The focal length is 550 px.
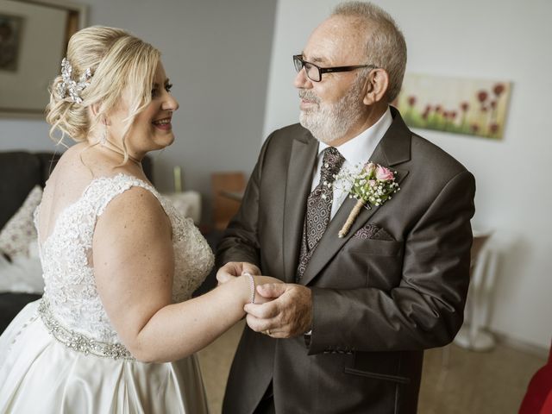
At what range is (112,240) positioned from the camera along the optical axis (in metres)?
1.39

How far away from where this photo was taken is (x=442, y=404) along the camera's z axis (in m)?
3.72

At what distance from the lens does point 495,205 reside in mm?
4988

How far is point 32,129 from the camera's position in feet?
14.3

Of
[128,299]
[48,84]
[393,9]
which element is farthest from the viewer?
[393,9]

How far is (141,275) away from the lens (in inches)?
54.8

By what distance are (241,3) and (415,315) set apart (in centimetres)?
498

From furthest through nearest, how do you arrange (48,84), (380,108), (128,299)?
(48,84) > (380,108) > (128,299)

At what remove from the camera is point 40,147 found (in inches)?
174

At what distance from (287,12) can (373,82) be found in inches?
184

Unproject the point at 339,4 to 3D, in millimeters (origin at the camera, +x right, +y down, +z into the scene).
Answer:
(212, -676, 1837)

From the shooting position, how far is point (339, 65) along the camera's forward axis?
5.85 feet

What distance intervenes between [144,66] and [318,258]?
0.76 m

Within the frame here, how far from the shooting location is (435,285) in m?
1.58

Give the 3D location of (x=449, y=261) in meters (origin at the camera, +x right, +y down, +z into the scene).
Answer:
(0.50, 0.16, 1.59)

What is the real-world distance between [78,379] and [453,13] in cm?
471

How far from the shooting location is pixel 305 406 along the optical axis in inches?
68.1

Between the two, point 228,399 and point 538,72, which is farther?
point 538,72

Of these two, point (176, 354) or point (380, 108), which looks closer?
point (176, 354)

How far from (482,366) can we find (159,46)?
398 cm

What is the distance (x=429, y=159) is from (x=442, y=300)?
0.42m

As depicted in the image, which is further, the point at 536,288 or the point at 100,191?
the point at 536,288

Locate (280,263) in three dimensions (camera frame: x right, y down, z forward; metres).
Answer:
(0.02, 0.19, 1.80)
